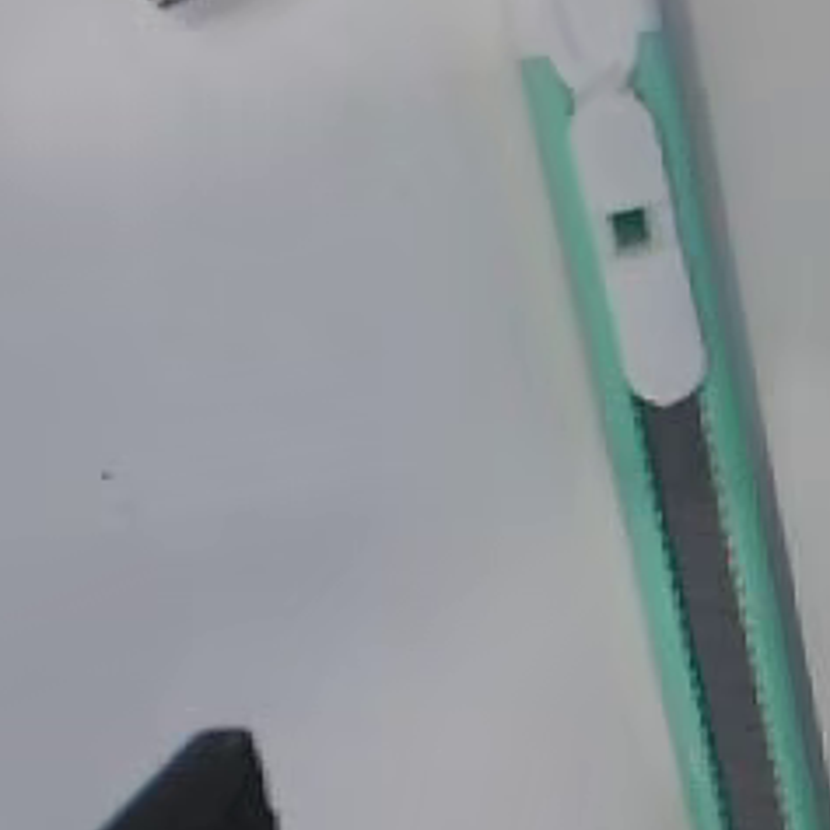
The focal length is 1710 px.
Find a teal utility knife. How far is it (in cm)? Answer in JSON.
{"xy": [611, 113], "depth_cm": 18.0}
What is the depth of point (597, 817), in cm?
21.0
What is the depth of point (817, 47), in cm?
19.0
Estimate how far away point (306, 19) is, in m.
0.183
